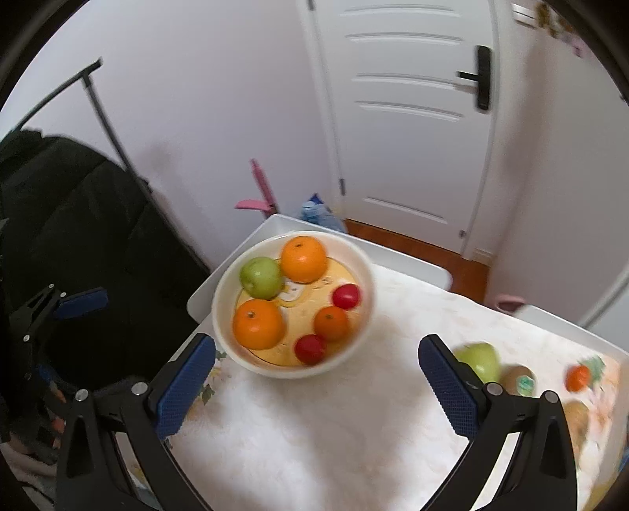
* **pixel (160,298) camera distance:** 449 mm
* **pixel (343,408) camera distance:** 208 mm
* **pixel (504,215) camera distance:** 858 mm
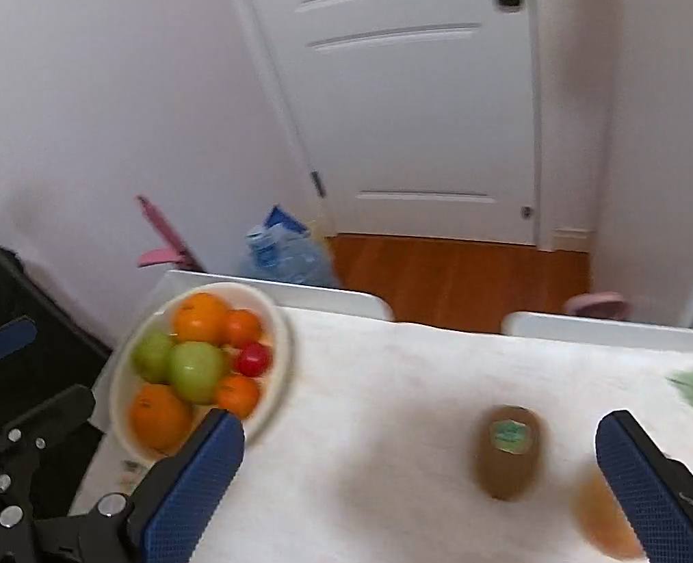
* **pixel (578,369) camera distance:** 281 mm
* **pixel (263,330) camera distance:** 398 mm
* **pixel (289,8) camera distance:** 995 mm
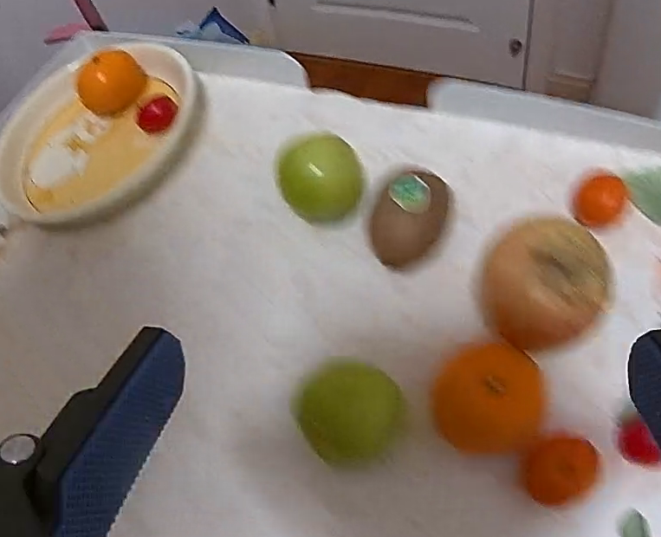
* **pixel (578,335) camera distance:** 236 mm
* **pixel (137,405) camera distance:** 94 mm
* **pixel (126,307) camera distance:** 341 mm
